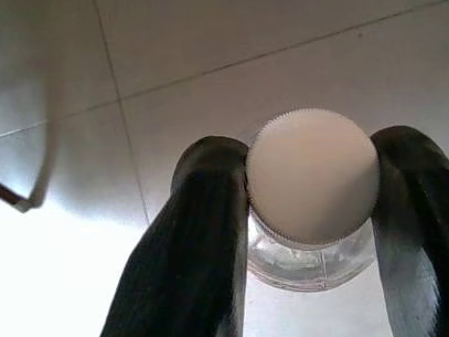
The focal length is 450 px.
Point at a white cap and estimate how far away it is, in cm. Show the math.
Pixel: (311, 159)
Endpoints: (312, 109), (312, 248)
Span in the image = 248 - 109 = 139 px
Actual span ≈ 2.7 cm
Distance from the camera = focal length × actual span / span in the image = 450 × 2.7 / 139 = 8.7 cm
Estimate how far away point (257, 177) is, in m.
0.088
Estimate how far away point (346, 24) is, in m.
0.633
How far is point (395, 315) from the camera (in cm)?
8.0
